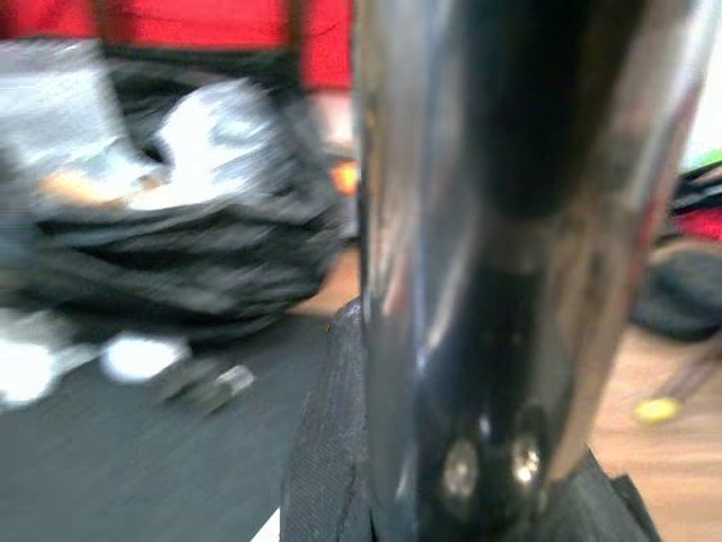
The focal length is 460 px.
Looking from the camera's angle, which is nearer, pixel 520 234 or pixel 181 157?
pixel 520 234

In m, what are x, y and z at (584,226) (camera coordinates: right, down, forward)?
(0.033, -0.005, 0.066)

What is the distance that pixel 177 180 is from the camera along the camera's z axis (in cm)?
60.0

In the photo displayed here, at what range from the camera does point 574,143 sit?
6.1 cm

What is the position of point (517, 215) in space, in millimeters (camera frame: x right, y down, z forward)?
(22, -7, 64)

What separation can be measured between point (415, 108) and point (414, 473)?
5.7 centimetres

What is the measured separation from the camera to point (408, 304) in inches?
2.81

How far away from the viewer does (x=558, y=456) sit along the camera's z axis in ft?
0.25

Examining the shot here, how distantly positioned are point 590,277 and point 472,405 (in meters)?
0.03

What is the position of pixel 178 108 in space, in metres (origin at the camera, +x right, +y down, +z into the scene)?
(-0.248, -0.212, 0.630)

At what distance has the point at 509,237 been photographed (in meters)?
0.07

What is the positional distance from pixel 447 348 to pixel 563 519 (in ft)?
0.12

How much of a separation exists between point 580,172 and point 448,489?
0.05 metres

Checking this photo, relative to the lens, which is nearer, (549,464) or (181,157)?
(549,464)

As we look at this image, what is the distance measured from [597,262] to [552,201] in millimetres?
14

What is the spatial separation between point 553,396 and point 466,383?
15mm

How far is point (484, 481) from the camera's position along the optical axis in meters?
0.07

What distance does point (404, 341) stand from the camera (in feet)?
0.24

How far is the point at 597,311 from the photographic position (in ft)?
0.24

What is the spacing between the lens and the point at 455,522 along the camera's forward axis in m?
0.07

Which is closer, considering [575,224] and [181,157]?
[575,224]
